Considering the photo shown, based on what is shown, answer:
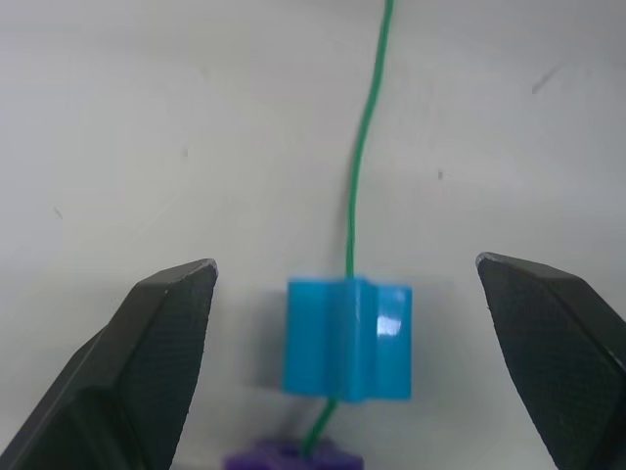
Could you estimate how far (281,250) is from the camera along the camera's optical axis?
0.116 metres

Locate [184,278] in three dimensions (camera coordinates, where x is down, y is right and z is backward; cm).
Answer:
(0.9, -2.6, -7.9)

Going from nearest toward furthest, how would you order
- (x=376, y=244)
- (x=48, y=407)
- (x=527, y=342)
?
(x=48, y=407)
(x=527, y=342)
(x=376, y=244)

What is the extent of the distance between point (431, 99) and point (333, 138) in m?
0.037

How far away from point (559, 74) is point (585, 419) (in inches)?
4.74

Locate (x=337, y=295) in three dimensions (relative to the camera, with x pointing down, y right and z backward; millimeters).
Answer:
(14, 6, -90)

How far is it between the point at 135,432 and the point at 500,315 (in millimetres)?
79

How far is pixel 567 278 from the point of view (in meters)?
0.073

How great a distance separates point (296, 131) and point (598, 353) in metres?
0.098

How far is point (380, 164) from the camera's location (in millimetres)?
125

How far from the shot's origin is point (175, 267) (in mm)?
93

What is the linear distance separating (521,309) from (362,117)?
78 millimetres

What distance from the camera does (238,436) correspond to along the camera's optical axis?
96 mm

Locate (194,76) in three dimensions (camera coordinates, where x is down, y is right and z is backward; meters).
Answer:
(-0.054, -0.041, -0.134)

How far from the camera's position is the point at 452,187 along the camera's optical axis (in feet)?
0.403

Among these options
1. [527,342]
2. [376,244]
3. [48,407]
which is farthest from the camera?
[376,244]

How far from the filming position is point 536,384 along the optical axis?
7.6 cm

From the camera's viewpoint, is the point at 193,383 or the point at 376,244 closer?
the point at 193,383

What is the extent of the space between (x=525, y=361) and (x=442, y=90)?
91 mm

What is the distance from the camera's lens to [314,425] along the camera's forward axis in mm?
97

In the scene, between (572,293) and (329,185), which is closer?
(572,293)

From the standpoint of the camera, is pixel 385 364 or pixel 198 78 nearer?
pixel 385 364

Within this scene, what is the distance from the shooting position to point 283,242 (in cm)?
11.7
